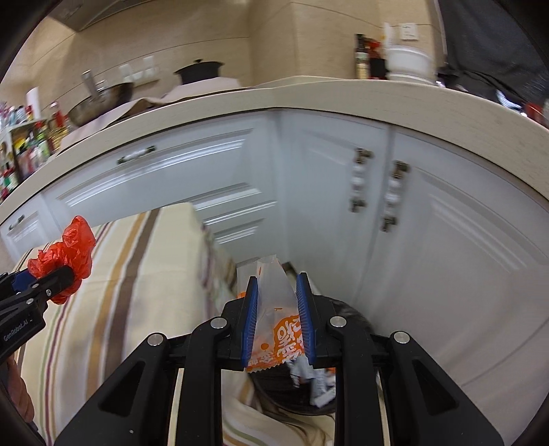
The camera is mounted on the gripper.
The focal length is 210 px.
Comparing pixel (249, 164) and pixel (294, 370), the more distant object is pixel (249, 164).
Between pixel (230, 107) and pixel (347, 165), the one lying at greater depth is pixel (230, 107).
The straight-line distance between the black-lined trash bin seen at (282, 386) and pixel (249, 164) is 60.9 cm.
